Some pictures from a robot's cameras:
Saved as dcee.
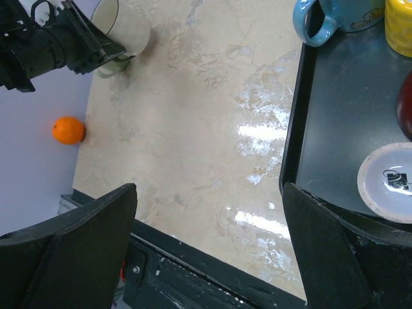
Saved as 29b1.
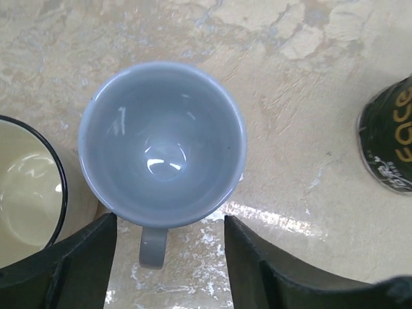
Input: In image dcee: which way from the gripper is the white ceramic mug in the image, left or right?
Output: left
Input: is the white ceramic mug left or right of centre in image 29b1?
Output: left
